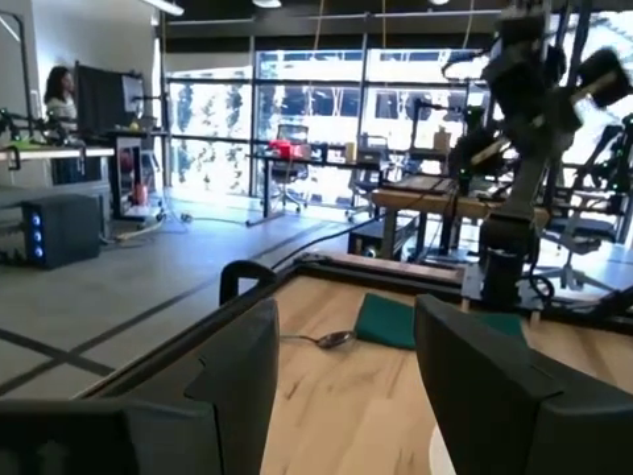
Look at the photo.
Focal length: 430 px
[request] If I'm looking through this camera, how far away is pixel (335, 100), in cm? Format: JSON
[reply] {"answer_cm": 472.1}
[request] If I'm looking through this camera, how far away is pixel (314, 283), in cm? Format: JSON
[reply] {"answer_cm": 79.8}
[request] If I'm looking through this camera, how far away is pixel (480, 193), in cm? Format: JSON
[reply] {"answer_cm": 218.8}
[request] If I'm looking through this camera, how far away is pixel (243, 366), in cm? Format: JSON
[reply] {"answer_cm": 7.0}
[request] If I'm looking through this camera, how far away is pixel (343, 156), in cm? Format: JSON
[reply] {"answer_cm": 469.5}
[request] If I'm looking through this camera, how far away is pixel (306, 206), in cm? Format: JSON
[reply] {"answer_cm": 518.3}
